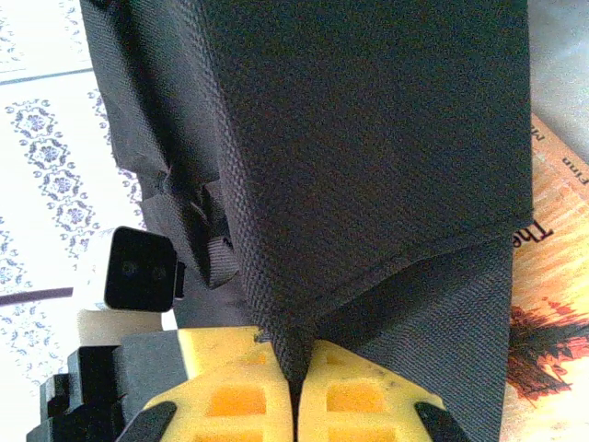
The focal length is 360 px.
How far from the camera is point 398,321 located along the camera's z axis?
0.124 meters

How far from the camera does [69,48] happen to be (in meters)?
0.601

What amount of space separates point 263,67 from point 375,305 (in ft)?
0.277

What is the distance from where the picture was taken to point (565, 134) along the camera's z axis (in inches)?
5.16

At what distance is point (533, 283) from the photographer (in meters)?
0.140

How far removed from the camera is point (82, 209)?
2.208 feet

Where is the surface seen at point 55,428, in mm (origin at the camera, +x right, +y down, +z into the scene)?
(-88, 75, 132)

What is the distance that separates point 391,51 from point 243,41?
0.122 ft

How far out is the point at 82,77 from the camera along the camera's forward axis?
0.668 meters

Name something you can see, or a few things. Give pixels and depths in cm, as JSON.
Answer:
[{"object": "orange book", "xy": [552, 304], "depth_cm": 13.6}]

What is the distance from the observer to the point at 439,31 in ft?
0.293

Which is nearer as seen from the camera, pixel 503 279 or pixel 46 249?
pixel 503 279

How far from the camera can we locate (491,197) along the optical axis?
0.100m

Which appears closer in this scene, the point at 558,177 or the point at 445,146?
the point at 445,146

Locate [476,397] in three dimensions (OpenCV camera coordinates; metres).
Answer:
(0.068, 0.064, 0.134)

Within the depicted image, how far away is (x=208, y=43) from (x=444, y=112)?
6.1 cm

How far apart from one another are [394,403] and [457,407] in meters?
0.092

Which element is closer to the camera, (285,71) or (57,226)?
(285,71)
